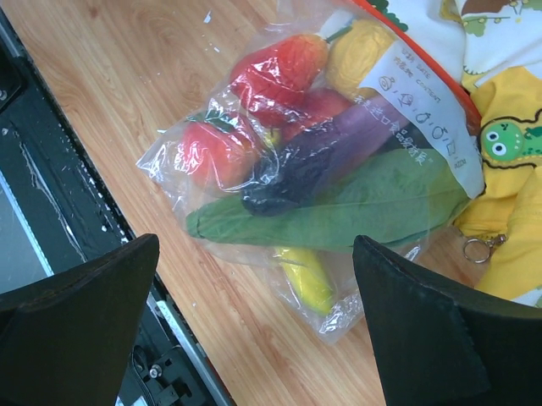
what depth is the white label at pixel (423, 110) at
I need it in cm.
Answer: 23 centimetres
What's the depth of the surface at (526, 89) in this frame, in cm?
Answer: 24 centimetres
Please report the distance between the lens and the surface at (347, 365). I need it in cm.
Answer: 31 centimetres
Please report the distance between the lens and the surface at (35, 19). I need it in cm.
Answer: 46 centimetres
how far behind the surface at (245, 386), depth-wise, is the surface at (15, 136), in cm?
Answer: 12 centimetres
